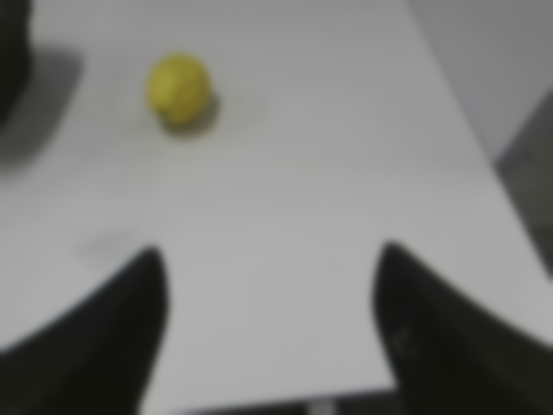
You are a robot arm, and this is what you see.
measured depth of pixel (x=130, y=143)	16 inches
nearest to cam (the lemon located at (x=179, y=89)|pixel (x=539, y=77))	Pixel (x=539, y=77)
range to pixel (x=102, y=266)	13 inches
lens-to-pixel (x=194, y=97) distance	16 inches
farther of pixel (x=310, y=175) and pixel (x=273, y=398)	Pixel (x=310, y=175)
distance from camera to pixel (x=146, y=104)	18 inches
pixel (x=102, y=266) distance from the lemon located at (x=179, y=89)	7 inches
